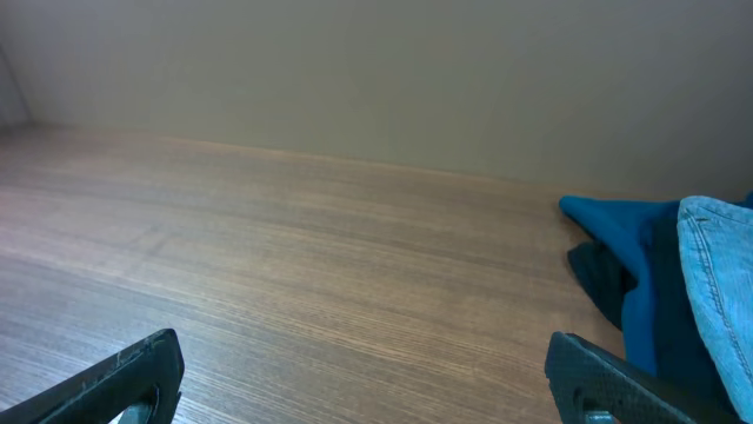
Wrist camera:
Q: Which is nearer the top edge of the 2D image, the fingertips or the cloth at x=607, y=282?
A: the cloth at x=607, y=282
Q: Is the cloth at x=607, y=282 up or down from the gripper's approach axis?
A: down
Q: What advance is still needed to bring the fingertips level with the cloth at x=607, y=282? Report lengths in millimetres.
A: about 238 mm
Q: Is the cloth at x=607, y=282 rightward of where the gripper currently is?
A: yes
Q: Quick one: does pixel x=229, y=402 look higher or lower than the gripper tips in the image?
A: lower
